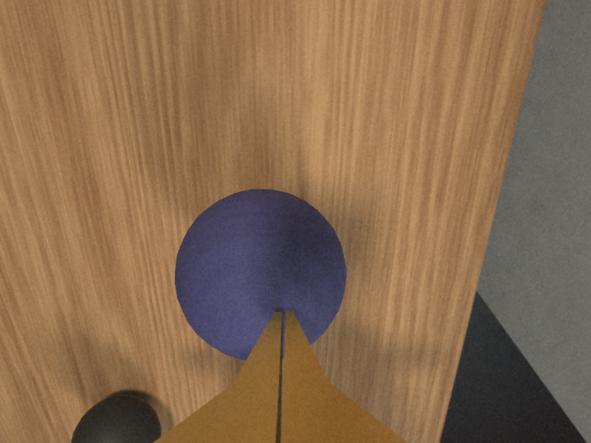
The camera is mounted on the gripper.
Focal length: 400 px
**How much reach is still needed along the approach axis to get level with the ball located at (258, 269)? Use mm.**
8 mm.

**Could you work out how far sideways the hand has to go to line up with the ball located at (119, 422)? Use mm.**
Left 76 mm.

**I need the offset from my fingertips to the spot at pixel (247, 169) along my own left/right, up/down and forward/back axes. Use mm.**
Left 15 mm, up 23 mm, forward 63 mm.

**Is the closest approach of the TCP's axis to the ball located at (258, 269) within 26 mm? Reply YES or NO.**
YES.

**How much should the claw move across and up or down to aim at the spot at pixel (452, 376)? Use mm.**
Right 84 mm, down 89 mm.

